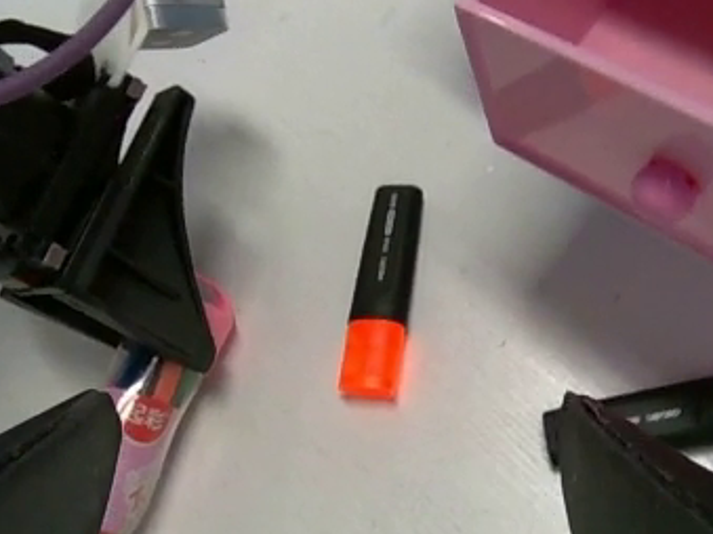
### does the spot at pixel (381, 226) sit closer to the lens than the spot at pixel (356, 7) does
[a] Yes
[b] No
[a]

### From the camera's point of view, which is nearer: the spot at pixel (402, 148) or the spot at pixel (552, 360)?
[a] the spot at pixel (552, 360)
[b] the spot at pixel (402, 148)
[a]

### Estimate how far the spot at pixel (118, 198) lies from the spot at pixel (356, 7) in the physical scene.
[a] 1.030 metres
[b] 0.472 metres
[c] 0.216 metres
[c]

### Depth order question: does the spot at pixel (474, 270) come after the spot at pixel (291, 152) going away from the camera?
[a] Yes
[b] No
[b]

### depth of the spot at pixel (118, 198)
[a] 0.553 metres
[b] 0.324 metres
[b]

